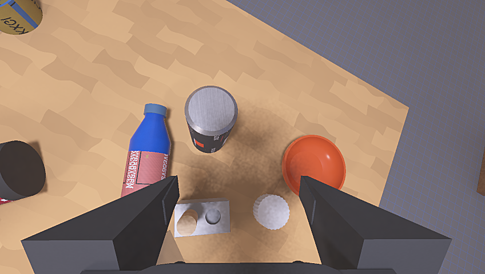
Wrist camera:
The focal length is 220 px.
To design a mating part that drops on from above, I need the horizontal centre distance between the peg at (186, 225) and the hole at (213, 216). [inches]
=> ~1.1 in
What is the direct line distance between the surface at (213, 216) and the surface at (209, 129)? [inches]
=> ~4.9 in
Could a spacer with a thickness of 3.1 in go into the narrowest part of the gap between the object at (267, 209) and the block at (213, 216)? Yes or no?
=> no
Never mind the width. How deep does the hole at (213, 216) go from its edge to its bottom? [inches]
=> ~0.4 in
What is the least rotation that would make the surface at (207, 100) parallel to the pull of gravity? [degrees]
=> ~90°
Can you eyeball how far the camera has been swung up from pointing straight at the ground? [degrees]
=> ~16°
